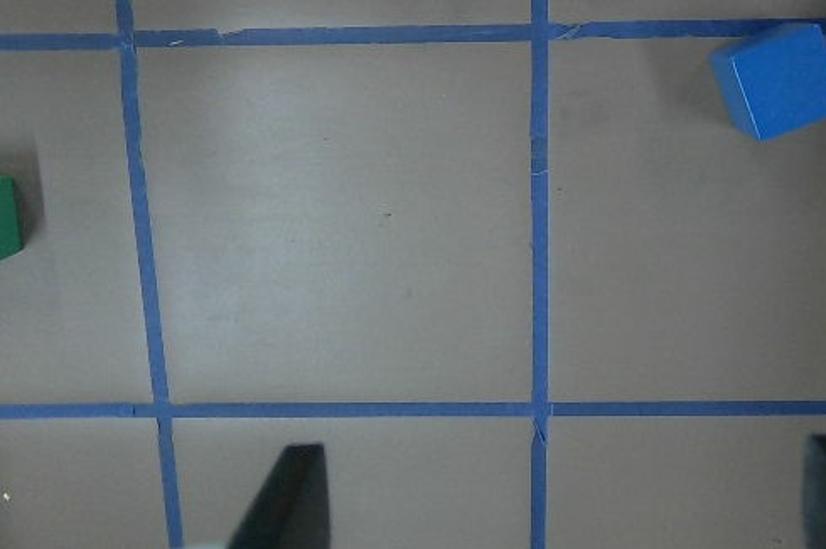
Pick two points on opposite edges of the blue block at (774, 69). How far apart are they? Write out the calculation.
True size ≈ 5.3 cm
Edges: (761, 34), (796, 129)
Apparent size = sqrt((796 - 761)^2 + (129 - 34)^2) = 101 px
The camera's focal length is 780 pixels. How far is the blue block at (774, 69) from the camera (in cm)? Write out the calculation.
Distance = focal length * true size / apparent size = 780 * 5.3 / 101 = 40.9 cm
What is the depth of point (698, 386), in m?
0.494
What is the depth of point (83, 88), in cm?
46.8
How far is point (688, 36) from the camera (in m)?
0.453
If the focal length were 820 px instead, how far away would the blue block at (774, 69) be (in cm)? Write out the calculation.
Distance = focal length * true size / apparent size = 820 * 5.3 / 101 = 43.0 cm
